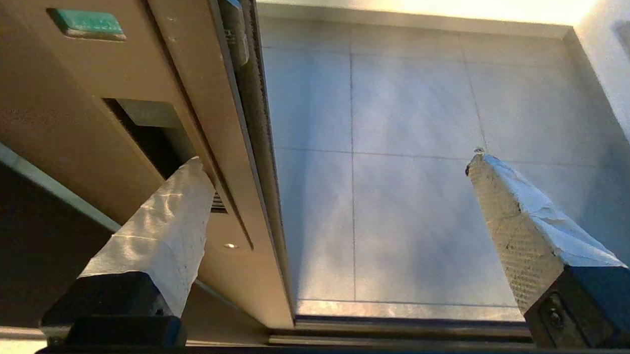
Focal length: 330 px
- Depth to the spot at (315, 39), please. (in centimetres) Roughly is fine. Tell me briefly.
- The camera is separated from the spot at (315, 39) by 167cm.
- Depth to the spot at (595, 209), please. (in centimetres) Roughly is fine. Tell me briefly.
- The camera is separated from the spot at (595, 209) by 132cm.
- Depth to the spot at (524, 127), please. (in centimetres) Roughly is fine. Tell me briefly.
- The camera is separated from the spot at (524, 127) by 150cm.
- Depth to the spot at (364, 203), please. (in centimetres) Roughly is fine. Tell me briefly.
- The camera is separated from the spot at (364, 203) by 129cm.
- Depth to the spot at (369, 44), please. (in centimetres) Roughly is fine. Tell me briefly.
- The camera is separated from the spot at (369, 44) by 168cm.
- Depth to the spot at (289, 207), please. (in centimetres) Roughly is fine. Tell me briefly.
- The camera is separated from the spot at (289, 207) by 126cm.
